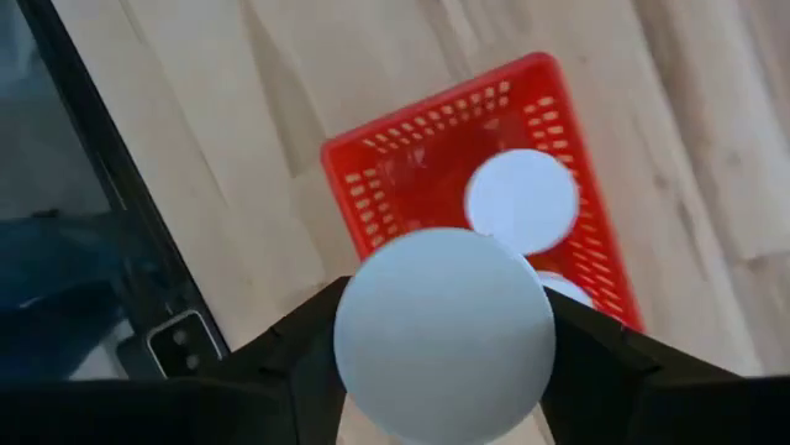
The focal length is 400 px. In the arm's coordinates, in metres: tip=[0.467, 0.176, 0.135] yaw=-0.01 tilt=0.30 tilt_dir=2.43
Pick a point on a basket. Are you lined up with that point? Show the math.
Basket: pixel (426, 176)
Where the gripper would land: (440, 292)
Error right in the image ≈ -0.027 m
Error up in the image ≈ 0.025 m
Image right, in the arm's axes = (cos(yaw), sin(yaw)) = (cos(-0.01), sin(-0.01)) = (1.000, -0.010)
Image up, in the arm's axes = (-sin(yaw), cos(yaw)) = (0.010, 1.000)
Move = error right × image right + error up × image up = -0.027 × (1.000, -0.010) + 0.025 × (0.010, 1.000) = (-0.027, 0.025) m
Target = tip + move = (0.467, 0.176) + (-0.027, 0.025) = (0.440, 0.201) m
Distance to move = √((-0.027)² + 0.025²) = 0.037 m
Lined up (within 0.02 m)? 0.037 ≥ 0.02, so no
